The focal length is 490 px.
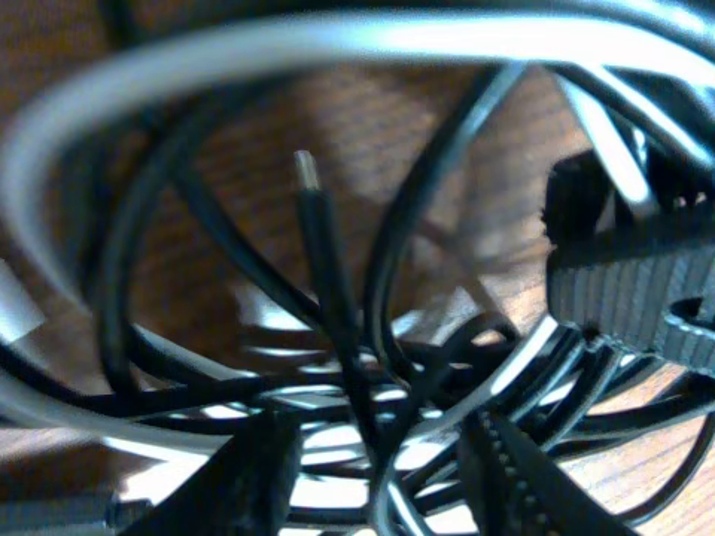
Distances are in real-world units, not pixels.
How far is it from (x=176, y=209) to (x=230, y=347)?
0.033m

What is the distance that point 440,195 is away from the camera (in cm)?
11.2

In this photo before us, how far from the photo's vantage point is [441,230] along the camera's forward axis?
0.116 metres

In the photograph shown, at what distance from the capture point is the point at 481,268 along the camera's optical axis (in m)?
0.122

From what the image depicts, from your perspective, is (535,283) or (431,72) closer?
(431,72)

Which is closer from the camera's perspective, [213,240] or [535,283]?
[213,240]

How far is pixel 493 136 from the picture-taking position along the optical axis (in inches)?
4.40

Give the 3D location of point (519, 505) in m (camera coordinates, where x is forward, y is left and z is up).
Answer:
(0.068, -0.023, -0.034)

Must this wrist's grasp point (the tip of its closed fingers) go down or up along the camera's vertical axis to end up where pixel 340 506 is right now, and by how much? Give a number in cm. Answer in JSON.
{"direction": "down", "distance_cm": 3.2}

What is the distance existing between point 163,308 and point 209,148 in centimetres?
3.5

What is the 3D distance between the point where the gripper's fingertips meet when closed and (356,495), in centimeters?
4.8

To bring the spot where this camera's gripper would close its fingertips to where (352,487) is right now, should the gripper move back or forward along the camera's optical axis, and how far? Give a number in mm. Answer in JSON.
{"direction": "forward", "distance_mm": 37}

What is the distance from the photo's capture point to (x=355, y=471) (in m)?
0.131

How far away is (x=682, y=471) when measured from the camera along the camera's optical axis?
173mm

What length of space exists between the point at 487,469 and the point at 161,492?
7.9 cm

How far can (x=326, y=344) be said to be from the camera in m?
0.117

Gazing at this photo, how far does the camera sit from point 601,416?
14.2 cm

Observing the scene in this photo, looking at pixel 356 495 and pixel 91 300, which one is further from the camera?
pixel 356 495

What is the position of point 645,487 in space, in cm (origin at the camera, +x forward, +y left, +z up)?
(17.5, -10.9, -8.3)

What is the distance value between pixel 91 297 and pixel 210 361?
0.027m

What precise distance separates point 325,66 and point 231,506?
0.079m

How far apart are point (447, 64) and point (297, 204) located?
4.4cm

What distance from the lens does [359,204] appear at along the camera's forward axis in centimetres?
10.7

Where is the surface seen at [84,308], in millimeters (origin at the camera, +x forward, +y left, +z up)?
(98, 54, -8)

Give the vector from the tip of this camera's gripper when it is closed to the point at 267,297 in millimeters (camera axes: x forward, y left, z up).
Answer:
(13, 24, 27)
